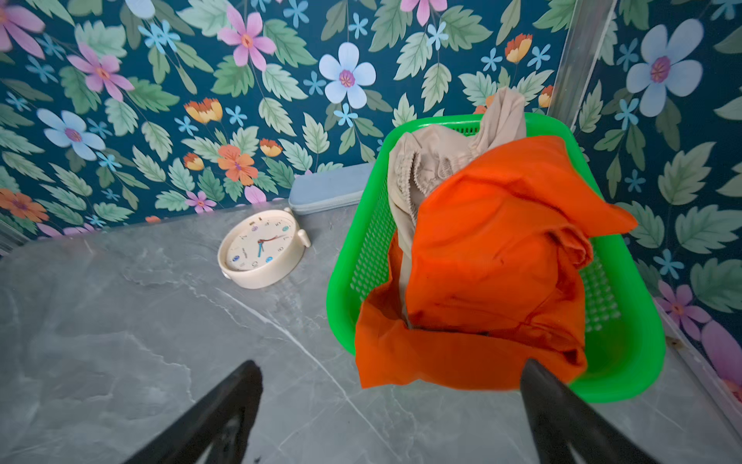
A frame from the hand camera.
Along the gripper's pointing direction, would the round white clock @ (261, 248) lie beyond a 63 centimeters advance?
No

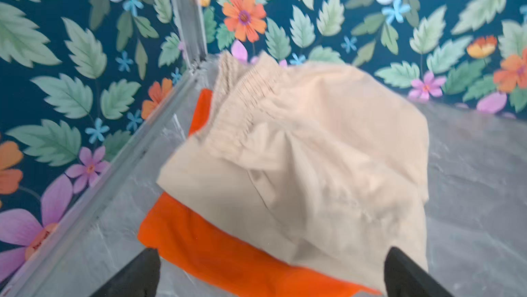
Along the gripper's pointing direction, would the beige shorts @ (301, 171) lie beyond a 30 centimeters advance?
No

